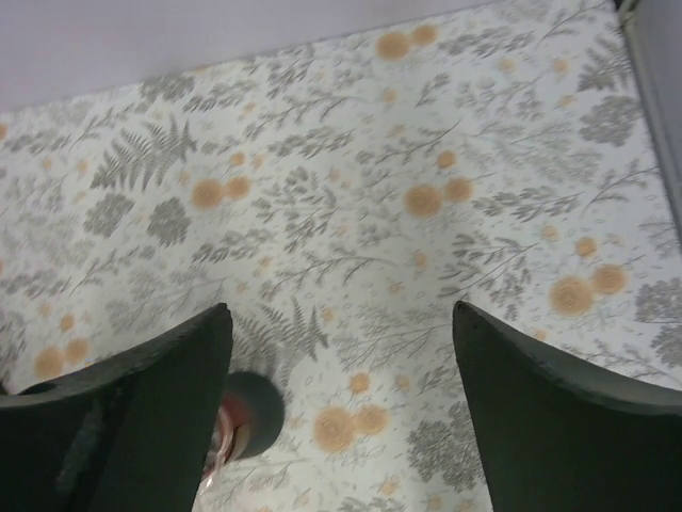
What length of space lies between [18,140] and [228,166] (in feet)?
1.082

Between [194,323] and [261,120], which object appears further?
[261,120]

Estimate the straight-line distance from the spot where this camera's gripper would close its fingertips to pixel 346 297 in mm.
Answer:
314

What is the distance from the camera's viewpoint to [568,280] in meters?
0.426

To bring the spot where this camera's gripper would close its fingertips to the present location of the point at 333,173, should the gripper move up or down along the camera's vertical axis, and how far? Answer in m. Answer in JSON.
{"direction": "up", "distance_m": 0.122}

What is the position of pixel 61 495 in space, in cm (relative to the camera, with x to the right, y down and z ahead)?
(-4.4, 3.7, 6.4)

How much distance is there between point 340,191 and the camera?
1.598 ft

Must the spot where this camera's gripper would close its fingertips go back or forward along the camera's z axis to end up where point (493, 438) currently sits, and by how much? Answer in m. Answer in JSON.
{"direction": "back", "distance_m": 0.039}

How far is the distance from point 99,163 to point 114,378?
0.571m

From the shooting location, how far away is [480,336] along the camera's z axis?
121 mm

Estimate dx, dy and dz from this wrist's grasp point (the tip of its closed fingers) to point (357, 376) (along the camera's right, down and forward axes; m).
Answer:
(0.015, 0.104, 0.296)

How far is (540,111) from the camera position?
1.518 feet

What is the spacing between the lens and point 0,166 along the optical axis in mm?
582

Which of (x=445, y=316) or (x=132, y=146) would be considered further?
(x=132, y=146)

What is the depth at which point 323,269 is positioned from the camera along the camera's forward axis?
0.473m

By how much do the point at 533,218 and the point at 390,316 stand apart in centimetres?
18.5

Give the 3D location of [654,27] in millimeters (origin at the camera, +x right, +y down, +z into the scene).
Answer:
(340, -256, 454)

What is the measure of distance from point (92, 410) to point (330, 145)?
46.2cm

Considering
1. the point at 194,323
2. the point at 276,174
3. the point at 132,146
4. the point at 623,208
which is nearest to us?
the point at 194,323

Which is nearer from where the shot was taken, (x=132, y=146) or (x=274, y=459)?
(x=274, y=459)

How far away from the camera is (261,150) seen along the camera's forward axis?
515 millimetres

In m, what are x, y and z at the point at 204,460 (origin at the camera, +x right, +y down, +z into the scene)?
(-0.041, 0.058, 0.120)

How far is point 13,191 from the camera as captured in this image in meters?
0.571

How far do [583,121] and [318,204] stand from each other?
0.307m

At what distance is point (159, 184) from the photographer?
0.532 m

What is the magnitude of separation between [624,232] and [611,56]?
20.2 cm

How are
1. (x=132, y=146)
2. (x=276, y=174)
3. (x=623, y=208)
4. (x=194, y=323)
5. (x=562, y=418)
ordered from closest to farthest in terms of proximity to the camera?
(x=562, y=418) < (x=194, y=323) < (x=623, y=208) < (x=276, y=174) < (x=132, y=146)
